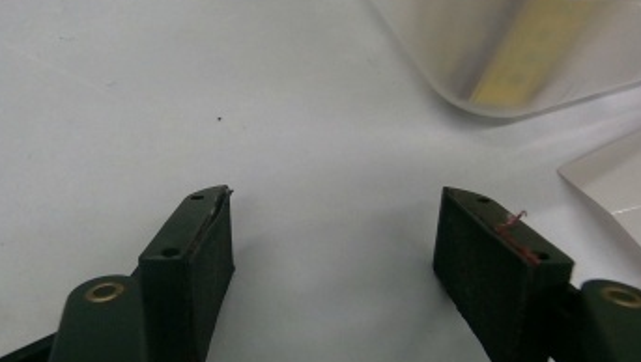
camera range to the point at <576, 209> (m)	0.121
the point at <210, 353> depth (from camera) (m)	0.094
estimated depth of the point at <427, 288> (m)	0.105
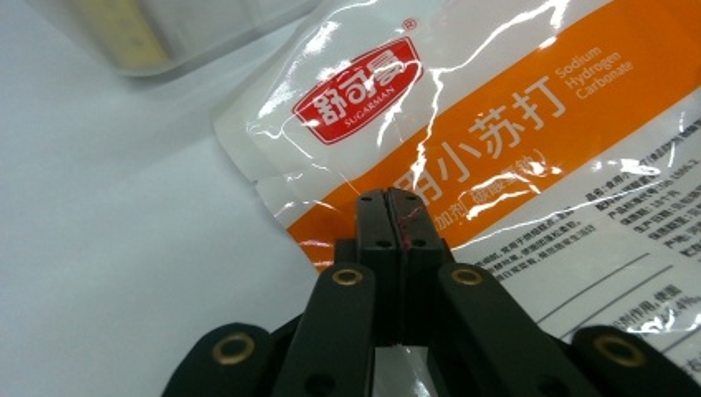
camera range to the point at <227, 108> (m)	0.127
the point at <195, 220> depth (from camera) (m)	0.120
estimated depth of the point at <572, 134> (m)	0.103
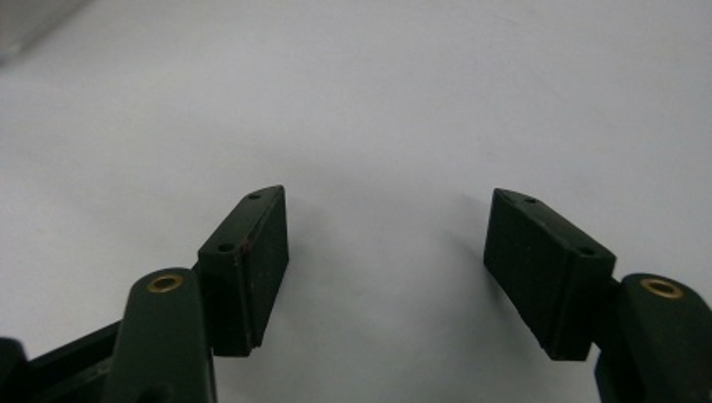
camera range to the point at <99, 145> (m)	0.122
the point at <479, 334> depth (from camera) (m)	0.098
estimated depth of the point at <224, 138> (m)	0.126
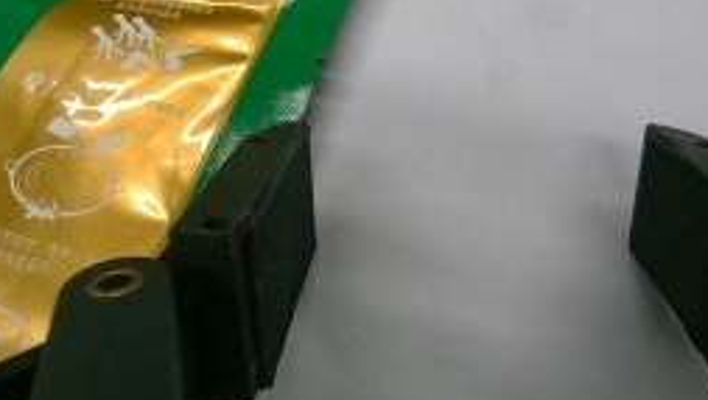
camera range to the point at <474, 4> (m)	0.127
the point at <124, 18> depth (from camera) (m)	0.120
estimated depth of the point at <395, 393> (m)	0.097
